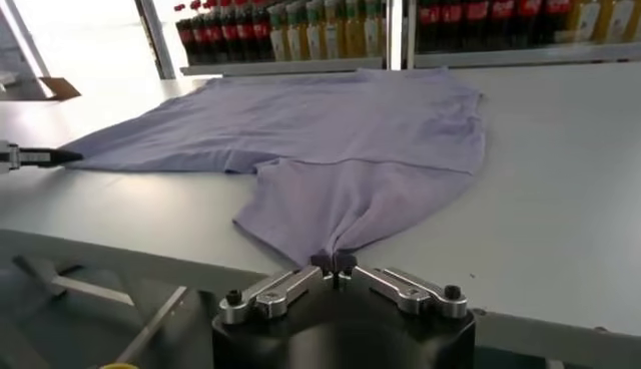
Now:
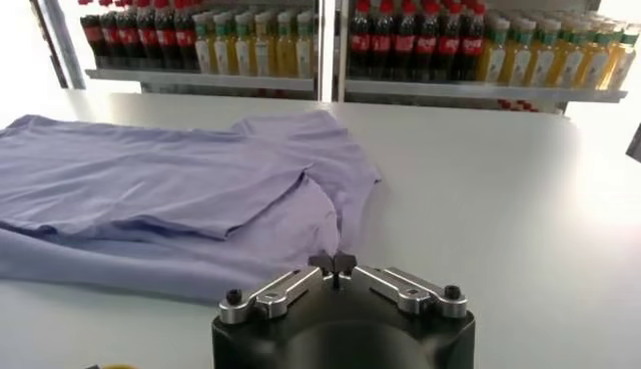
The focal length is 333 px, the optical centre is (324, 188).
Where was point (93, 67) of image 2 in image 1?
[186, 65]
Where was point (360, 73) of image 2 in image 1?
[429, 47]
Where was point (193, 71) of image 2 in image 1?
[269, 60]
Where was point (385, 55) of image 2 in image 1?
[456, 25]
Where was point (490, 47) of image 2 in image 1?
[580, 2]
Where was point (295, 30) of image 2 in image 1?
[363, 10]
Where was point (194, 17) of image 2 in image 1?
[269, 9]
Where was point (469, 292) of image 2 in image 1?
[531, 218]
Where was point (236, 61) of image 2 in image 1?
[308, 47]
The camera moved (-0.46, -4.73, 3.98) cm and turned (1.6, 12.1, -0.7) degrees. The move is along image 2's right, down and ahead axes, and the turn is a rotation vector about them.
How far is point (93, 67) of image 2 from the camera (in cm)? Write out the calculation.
In image 1: (186, 65)
Lens distortion: small
Without the rotation = (186, 65) rotated by (-1.6, -12.1, 0.7) degrees = (98, 59)
Disparity in y = 59 - 67 = -8 px, too small to triangulate
Depth ~ 127.2 cm
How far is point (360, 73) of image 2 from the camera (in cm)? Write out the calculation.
In image 1: (429, 47)
Lens distortion: small
Without the rotation = (429, 47) rotated by (-1.6, -12.1, 0.7) degrees = (356, 64)
Disparity in y = 64 - 73 = -9 px, too small to triangulate
Depth ~ 113.5 cm
